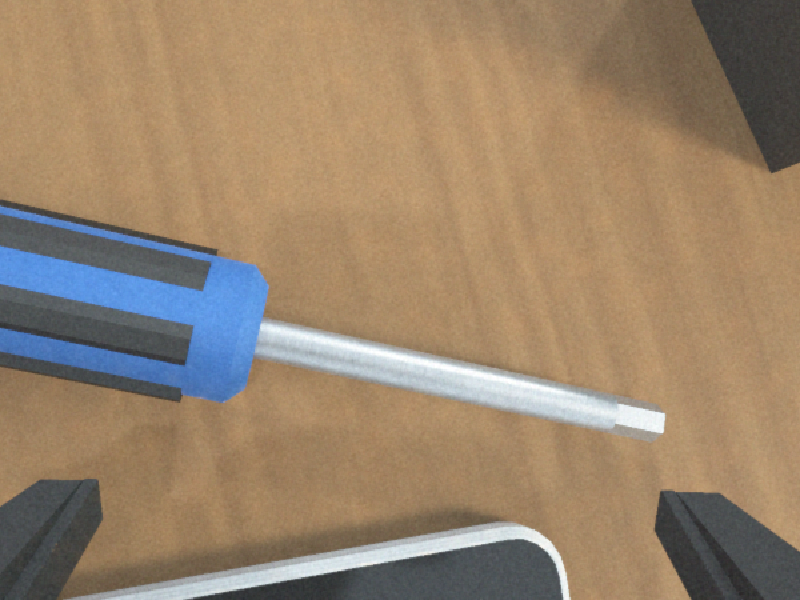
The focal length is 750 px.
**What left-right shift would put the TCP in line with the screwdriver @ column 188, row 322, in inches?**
1.2 inches left, more or less.

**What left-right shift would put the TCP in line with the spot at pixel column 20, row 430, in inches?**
2.5 inches left, more or less.

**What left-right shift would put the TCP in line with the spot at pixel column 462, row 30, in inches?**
0.7 inches right, more or less.

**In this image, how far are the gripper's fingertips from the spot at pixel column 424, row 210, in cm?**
7.2 centimetres from the fingertips.

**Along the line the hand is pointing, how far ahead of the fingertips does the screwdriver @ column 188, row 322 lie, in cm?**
Roughly 2.7 centimetres.

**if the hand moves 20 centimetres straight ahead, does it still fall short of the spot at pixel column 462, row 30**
no

